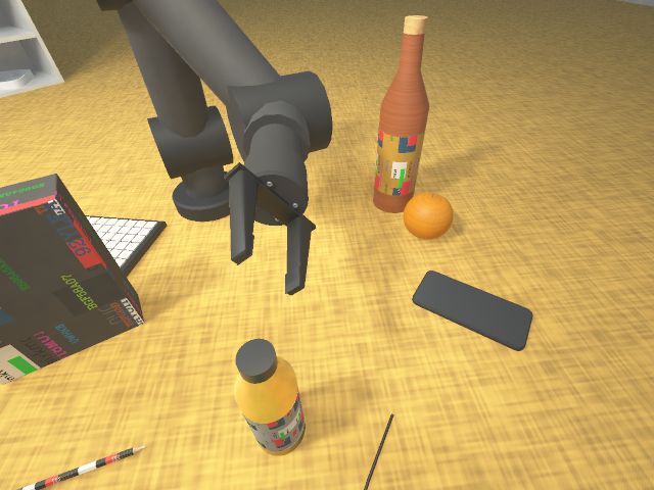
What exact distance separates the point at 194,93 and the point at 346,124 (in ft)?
1.688

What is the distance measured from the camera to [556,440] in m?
0.334

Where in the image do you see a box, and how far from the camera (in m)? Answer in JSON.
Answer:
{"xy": [55, 280], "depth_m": 0.355}

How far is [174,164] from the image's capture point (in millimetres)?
535

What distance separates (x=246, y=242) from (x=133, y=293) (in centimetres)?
32.0

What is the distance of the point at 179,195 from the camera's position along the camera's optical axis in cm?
62.0

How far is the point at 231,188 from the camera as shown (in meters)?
0.277

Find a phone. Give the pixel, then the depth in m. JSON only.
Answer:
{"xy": [474, 309], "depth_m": 0.443}

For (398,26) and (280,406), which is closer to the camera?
(280,406)

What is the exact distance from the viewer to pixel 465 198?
0.646 metres

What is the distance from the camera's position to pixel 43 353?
0.398 metres

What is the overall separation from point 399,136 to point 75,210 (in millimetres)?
440

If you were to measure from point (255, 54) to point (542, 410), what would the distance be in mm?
521

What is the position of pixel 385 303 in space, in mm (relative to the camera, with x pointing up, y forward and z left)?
(-83, 465, -83)

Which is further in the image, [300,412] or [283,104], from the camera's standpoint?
[283,104]

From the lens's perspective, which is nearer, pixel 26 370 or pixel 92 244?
pixel 92 244

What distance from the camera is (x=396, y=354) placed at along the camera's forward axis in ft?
1.338

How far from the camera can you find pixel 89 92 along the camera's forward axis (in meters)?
1.196

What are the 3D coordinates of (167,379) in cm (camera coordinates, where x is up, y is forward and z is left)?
(-16.1, 39.3, 19.2)

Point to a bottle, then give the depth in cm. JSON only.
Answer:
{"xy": [269, 397], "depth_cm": 25.5}
